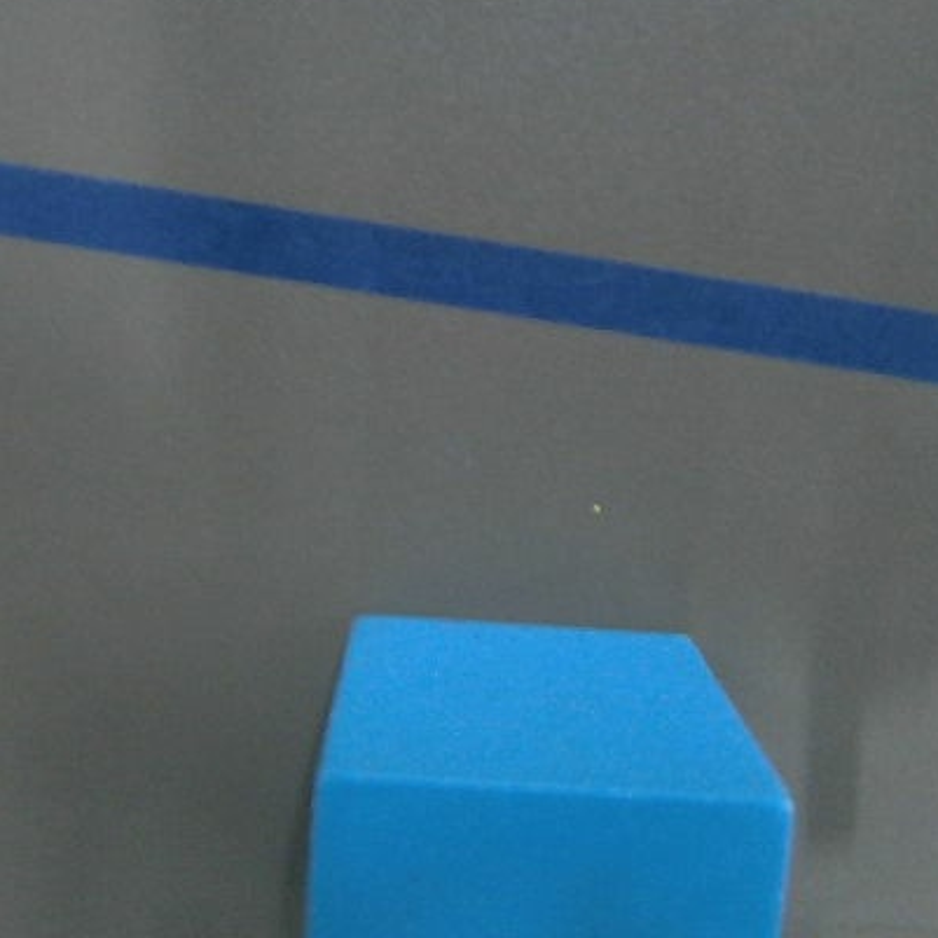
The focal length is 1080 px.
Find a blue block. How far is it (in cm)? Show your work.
Location: (525, 780)
Edge pixels: (319, 777), (777, 777)
Apparent size = 777 - 319 = 458 px
Real size ≈ 4.8 cm
Distance = focal length · real size / apparent size = 1080 · 4.8 / 458 = 11.3 cm
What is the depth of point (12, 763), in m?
0.164
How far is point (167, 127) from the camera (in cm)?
15.2
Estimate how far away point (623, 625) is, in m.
0.163
